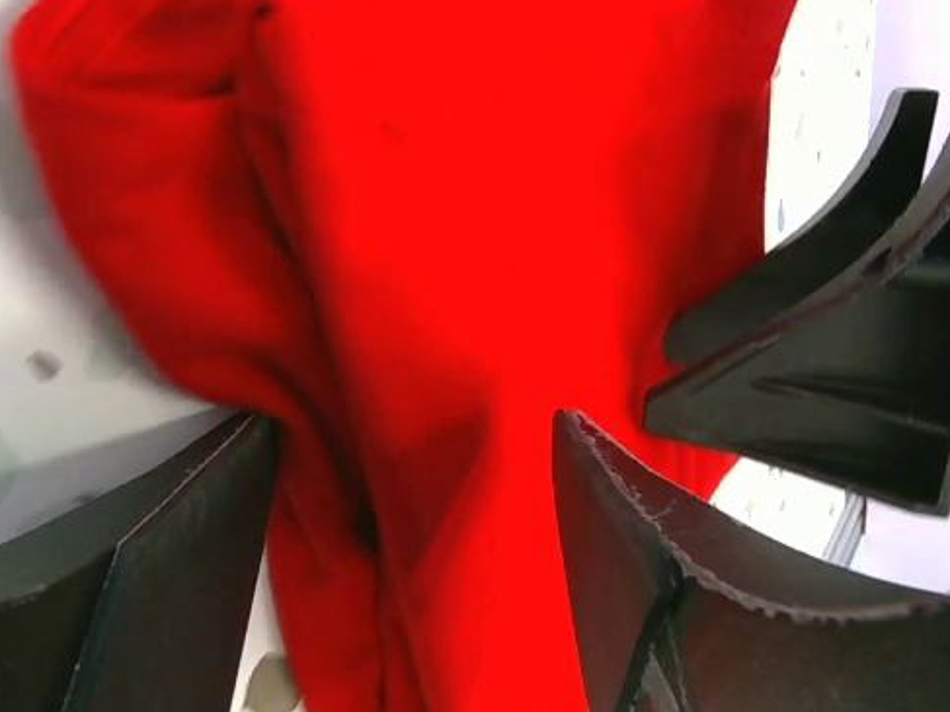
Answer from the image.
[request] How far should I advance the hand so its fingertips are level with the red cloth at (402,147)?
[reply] Close to 2.8 centimetres.
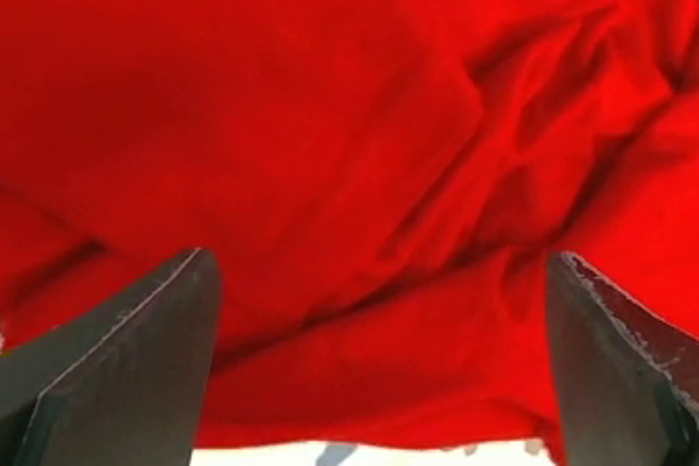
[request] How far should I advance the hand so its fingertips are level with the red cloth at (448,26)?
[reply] Close to 9.8 centimetres.
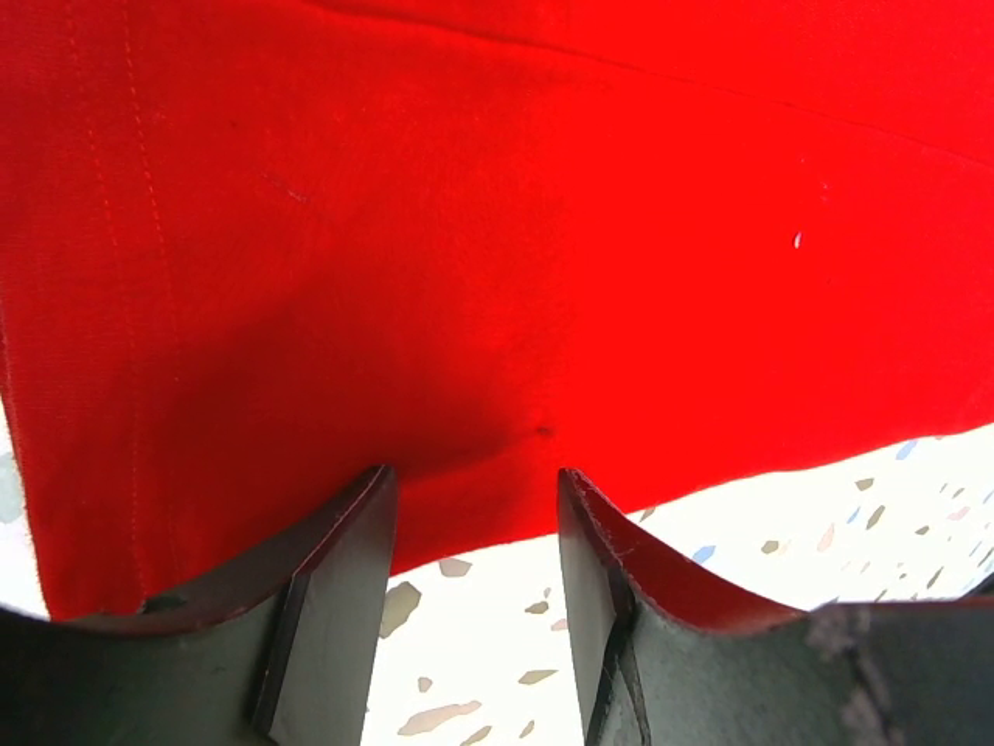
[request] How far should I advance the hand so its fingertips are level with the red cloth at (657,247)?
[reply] Close to 4.8 centimetres.
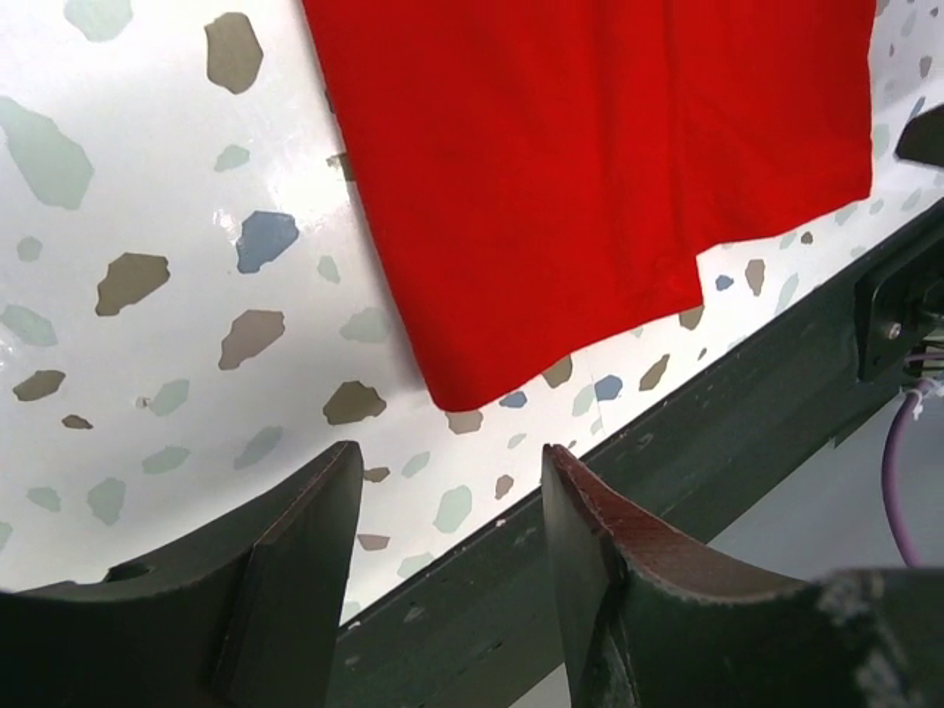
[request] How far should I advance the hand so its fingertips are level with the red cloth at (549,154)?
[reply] Close to 8.2 centimetres.
